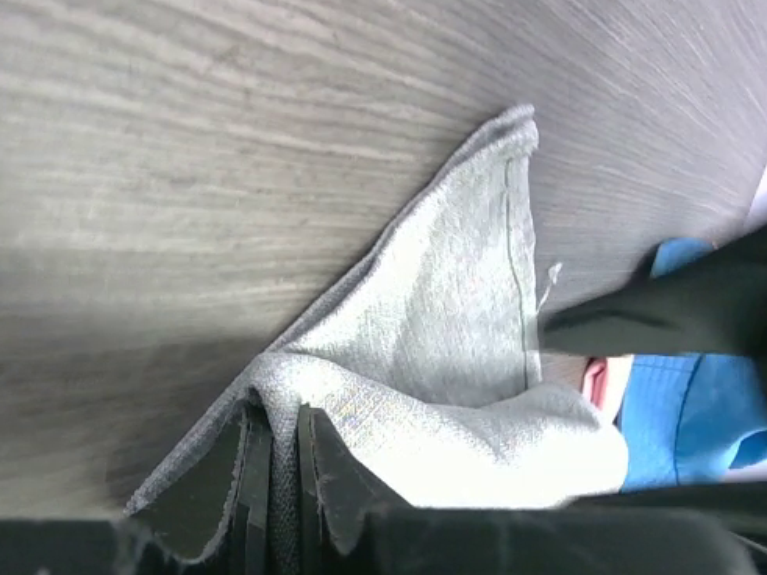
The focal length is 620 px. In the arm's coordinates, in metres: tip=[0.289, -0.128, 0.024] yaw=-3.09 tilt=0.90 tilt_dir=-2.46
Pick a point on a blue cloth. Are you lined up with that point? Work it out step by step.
Blue cloth: pixel (694, 416)
Where the gripper would land, going straight down: (242, 396)
Error right in the image ≈ 0.334 m
Error up in the image ≈ -0.120 m
Image right, in the arm's axes = (cos(yaw), sin(yaw)) = (cos(-3.09), sin(-3.09)) = (-0.999, -0.052)
Image up, in the arm's axes = (-sin(yaw), cos(yaw)) = (0.052, -0.999)
Move = error right × image right + error up × image up = 0.334 × (-0.999, -0.052) + (-0.120) × (0.052, -0.999) = (-0.340, 0.103) m
Goal = tip + move = (0.289, -0.128) + (-0.340, 0.103) = (-0.051, -0.025) m
Distance to move = √((-0.340)² + 0.103²) = 0.355 m
Lined up (within 0.02 m)? 0.355 ≥ 0.02, so no
